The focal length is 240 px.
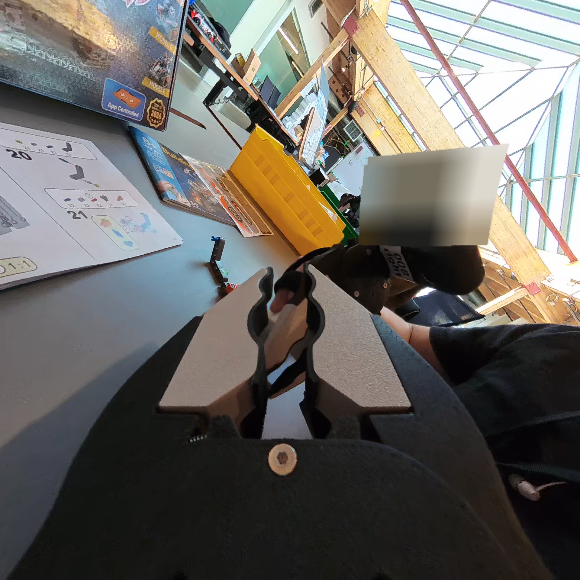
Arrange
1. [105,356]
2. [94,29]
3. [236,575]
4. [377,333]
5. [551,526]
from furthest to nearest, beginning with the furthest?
1. [94,29]
2. [551,526]
3. [105,356]
4. [377,333]
5. [236,575]

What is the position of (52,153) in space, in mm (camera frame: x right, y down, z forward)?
(-189, -108, 193)

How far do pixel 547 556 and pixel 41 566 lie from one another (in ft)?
0.974

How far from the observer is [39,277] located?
0.131 meters

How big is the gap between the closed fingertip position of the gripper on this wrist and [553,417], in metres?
0.287

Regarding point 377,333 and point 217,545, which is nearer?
point 217,545

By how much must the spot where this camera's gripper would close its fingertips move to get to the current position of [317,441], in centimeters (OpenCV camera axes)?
(0.7, 4.7, -10.0)

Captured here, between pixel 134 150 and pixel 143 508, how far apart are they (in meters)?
0.358

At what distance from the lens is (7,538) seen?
0.278 feet

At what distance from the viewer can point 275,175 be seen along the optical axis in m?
0.503

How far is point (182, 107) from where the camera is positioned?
53.9 centimetres

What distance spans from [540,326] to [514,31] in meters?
7.375

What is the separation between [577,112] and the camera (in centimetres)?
446.4

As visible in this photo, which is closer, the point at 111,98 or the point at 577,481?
the point at 577,481

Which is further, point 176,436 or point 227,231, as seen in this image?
point 227,231

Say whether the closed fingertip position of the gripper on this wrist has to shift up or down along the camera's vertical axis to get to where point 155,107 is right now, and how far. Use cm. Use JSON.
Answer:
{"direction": "up", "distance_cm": 20.5}

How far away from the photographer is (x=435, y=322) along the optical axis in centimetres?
116.7

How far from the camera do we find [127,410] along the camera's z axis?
2.50 inches

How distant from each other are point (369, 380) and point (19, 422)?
0.143 m

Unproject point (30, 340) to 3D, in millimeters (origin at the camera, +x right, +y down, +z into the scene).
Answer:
(-128, 25, 120)

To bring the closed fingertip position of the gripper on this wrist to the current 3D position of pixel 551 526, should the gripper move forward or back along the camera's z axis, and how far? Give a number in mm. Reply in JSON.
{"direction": "forward", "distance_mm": 29}

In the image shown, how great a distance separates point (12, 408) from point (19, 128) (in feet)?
0.685

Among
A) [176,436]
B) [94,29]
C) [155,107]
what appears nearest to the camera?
[176,436]

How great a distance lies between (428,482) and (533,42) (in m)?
7.693

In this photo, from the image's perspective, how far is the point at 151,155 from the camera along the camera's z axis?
11.77 inches

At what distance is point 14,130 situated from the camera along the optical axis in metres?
0.180

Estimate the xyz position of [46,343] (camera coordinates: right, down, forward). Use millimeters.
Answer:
(-124, 27, 123)
